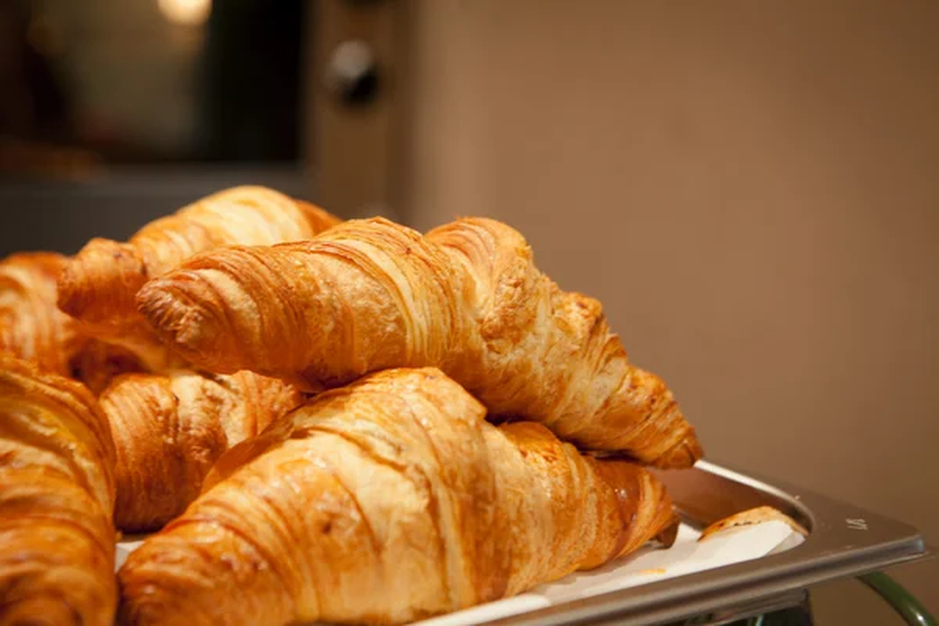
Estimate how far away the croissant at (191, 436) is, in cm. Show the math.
Opposite edges: (98, 399), (301, 399)
Actual span ≈ 5.3 cm
Apparent span = 301 - 98 = 203 px
Focal length ≈ 1740 px
Depth = focal length * actual span / apparent span = 1740 * 5.3 / 203 = 45.4 cm
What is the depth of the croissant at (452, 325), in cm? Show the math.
Opposite edges: (137, 300), (686, 417)
Actual span ≈ 13.9 cm
Apparent span = sqrt((686 - 137)^2 + (417 - 300)^2) = 561 px
Depth = focal length * actual span / apparent span = 1740 * 13.9 / 561 = 43.1 cm
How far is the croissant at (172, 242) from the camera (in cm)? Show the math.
Opposite edges: (58, 305), (338, 221)
Actual span ≈ 8.2 cm
Apparent span = sqrt((338 - 58)^2 + (305 - 221)^2) = 292 px
Depth = focal length * actual span / apparent span = 1740 * 8.2 / 292 = 48.9 cm
